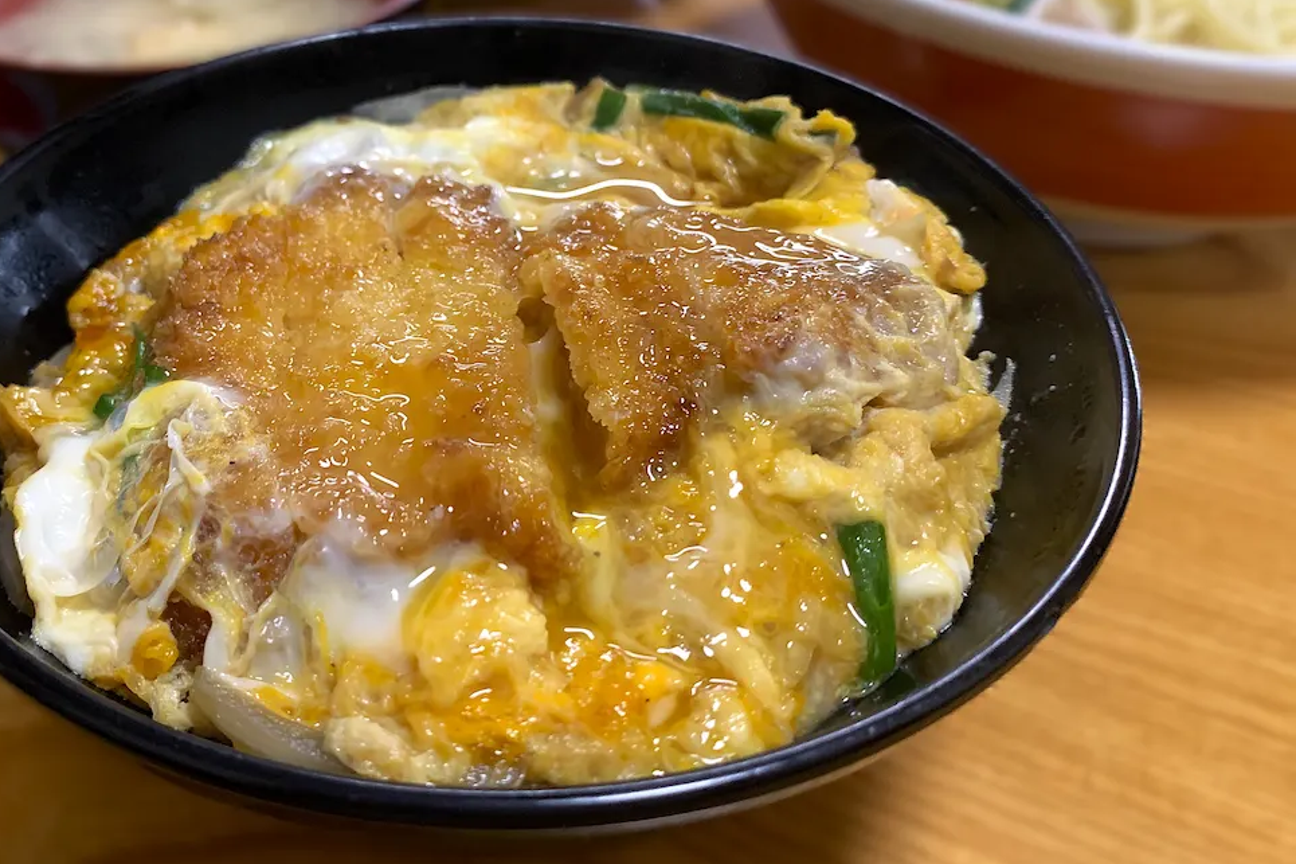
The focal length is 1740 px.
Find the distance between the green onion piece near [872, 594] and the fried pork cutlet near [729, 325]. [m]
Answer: They're about 0.037 meters apart.
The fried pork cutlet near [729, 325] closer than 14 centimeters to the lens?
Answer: no
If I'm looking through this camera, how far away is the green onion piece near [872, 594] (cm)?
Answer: Maybe 20.6 centimeters.
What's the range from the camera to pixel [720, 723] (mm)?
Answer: It's roughly 197 millimeters from the lens.
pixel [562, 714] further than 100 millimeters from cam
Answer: yes
